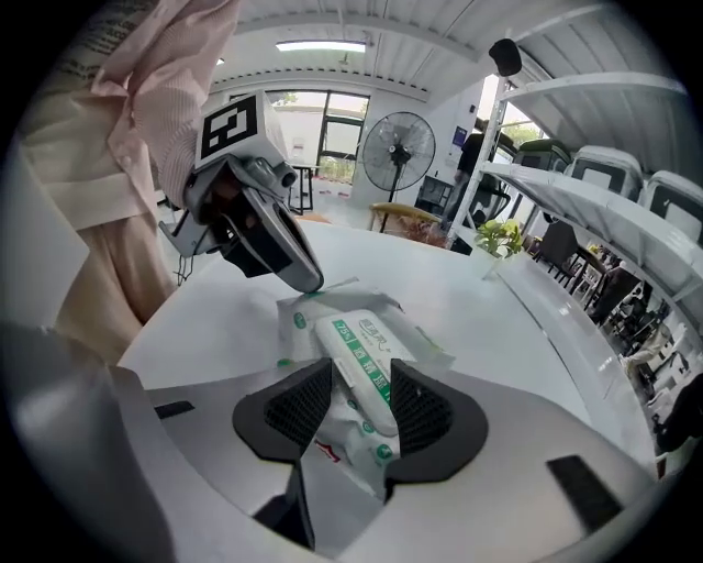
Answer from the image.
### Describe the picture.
A fisheye view shows gripper jaws around a packet on a round white table, with a person holding another gripper device, in a bright room with shelves and chairs.

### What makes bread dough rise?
Yeast

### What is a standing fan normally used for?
It moves air to keep people cool.

### How much distance separates the camera from the spot at pixel (426, 279)? In cm, please.
30.2

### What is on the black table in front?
The table in front is white, not black, and it has a white and green packet on it.

### Calculate the distance from the pack located at (356, 352) to the spot at pixel (398, 178). In cm, please.
180.1

### Tell me which of the pack located at (356, 352) and the spot at pixel (369, 399) sits nearer to the lens.
spot at pixel (369, 399)

